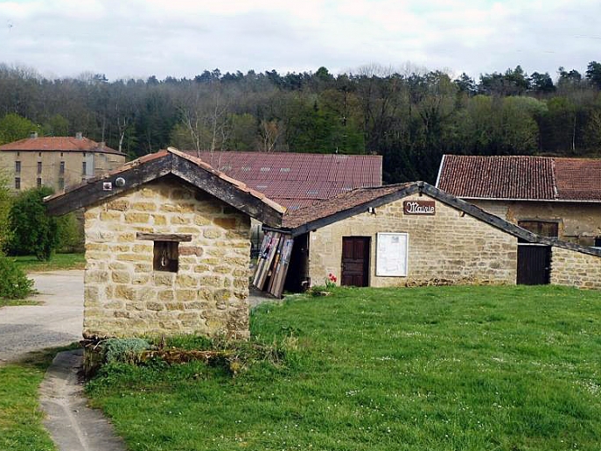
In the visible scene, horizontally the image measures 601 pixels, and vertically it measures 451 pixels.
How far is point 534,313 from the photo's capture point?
48.6 feet

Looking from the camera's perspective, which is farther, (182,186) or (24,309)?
(24,309)

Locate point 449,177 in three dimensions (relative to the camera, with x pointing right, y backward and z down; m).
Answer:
(7.95, -39.56, -2.57)

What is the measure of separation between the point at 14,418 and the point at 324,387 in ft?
11.1

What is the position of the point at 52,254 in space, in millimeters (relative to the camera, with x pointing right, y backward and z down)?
(-14070, -41968, 1641)

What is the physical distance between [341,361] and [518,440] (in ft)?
11.3

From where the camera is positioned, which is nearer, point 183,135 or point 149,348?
point 149,348

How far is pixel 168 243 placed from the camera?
10.5 m

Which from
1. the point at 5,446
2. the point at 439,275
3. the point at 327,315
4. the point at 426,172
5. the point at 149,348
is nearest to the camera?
the point at 5,446

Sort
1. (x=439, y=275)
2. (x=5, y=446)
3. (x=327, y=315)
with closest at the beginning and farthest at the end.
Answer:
(x=5, y=446) → (x=327, y=315) → (x=439, y=275)

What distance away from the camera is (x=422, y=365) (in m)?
9.65

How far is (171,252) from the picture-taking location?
413 inches

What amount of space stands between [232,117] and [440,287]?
57056 millimetres

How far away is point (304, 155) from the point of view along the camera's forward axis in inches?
2053

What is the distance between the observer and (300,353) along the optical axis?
10.1 meters

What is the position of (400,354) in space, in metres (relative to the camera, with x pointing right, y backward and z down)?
(1.41, -10.45, 1.82)

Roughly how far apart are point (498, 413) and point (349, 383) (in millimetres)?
1891

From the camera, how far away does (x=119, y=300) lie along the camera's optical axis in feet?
33.3

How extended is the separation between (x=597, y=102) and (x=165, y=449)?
2964 inches

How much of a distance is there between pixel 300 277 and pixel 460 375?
14676 mm

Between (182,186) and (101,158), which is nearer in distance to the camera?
(182,186)

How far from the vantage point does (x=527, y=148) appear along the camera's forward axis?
61.6 metres

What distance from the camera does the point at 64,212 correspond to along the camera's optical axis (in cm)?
1023
